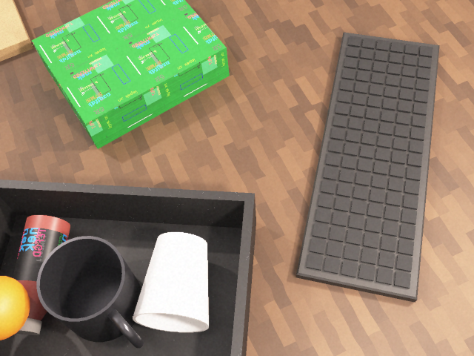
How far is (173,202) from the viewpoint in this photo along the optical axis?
0.612 m

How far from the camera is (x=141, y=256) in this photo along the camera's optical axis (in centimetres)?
64.6

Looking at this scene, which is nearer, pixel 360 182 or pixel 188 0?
pixel 360 182

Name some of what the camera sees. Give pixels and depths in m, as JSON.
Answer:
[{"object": "keyboard", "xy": [373, 169], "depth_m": 0.671}, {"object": "mug", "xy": [89, 288], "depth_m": 0.627}]

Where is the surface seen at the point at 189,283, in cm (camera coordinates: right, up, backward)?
(-4.7, -10.5, -55.8)

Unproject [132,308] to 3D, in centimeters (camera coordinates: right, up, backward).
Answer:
(-10.9, -13.6, -58.5)

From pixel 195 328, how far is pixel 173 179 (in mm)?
190

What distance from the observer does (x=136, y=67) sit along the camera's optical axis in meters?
0.709

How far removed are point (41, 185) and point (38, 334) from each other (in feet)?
0.516

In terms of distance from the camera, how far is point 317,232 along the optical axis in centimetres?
63.3

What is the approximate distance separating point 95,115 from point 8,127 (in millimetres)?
151

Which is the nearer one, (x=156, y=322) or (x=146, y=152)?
(x=156, y=322)

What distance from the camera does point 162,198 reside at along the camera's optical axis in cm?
60.4

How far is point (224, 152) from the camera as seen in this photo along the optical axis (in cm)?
71.0

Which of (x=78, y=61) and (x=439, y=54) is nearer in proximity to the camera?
(x=78, y=61)

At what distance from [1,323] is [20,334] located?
9.2cm

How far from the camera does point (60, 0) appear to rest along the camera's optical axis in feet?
2.806

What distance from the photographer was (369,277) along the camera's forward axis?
0.606 meters
